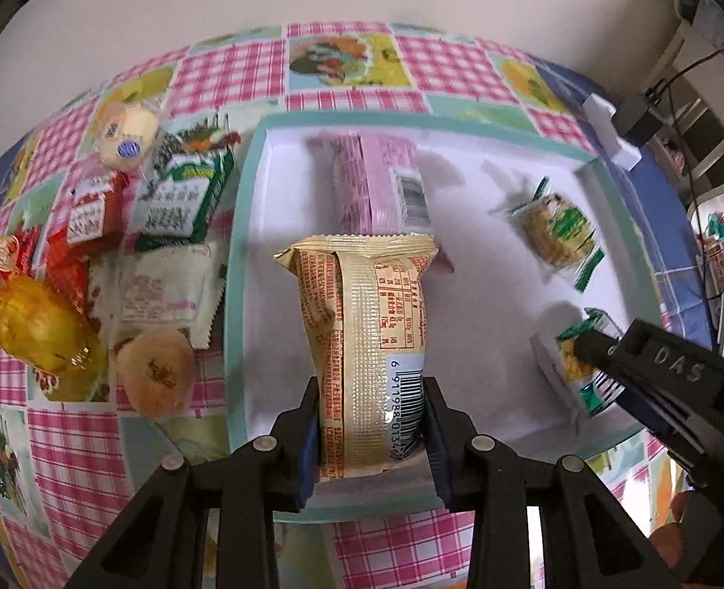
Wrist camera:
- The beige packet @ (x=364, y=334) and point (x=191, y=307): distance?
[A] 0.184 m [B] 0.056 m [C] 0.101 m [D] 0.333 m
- [C]
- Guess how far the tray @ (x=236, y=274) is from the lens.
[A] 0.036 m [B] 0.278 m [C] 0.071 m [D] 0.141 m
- [D]
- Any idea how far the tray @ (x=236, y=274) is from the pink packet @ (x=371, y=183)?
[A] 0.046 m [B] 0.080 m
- [B]
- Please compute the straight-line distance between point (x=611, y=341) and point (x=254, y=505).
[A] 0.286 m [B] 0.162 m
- [B]
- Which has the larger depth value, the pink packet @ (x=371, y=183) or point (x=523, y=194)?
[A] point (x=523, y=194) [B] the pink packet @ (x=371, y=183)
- [A]
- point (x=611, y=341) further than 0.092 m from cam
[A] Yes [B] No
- [A]
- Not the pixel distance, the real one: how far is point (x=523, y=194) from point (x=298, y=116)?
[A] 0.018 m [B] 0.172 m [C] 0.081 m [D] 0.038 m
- [B]
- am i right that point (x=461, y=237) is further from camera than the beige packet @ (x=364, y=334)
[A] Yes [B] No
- [A]
